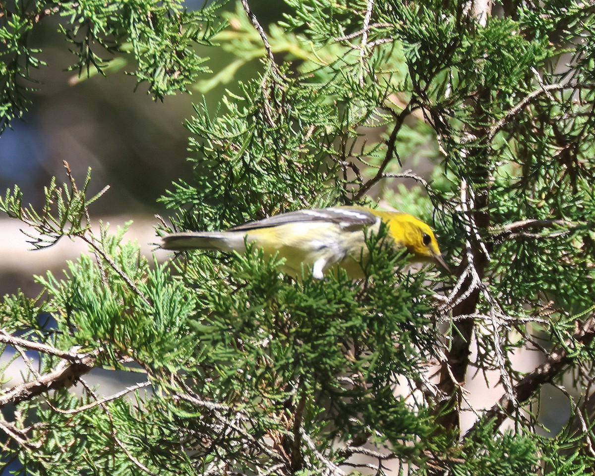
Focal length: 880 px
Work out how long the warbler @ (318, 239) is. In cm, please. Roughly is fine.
Approximately 11 cm.
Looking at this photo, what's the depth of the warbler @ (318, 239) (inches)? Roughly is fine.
About 14 in from the camera.
